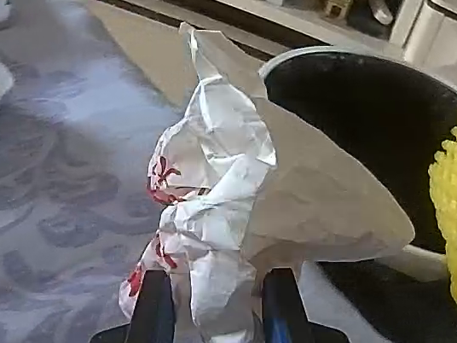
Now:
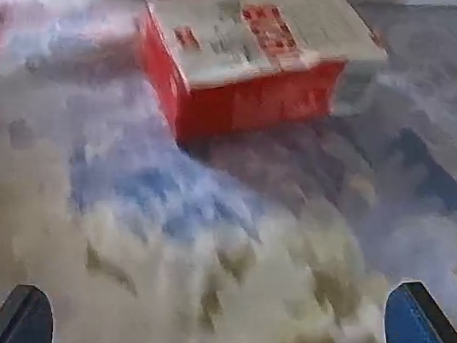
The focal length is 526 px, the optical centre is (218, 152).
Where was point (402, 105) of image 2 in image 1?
out of view
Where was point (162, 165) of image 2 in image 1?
out of view
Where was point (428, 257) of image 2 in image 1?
out of view
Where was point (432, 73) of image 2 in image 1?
out of view
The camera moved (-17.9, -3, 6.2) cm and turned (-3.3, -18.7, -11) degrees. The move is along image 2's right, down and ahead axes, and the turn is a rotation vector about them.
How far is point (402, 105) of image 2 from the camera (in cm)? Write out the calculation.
In image 1: out of view, so can't triangulate
Depth by eye ≈ 19.8 cm
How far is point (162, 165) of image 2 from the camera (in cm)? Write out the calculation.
In image 1: out of view, so can't triangulate
Depth by eye ≈ 15.9 cm
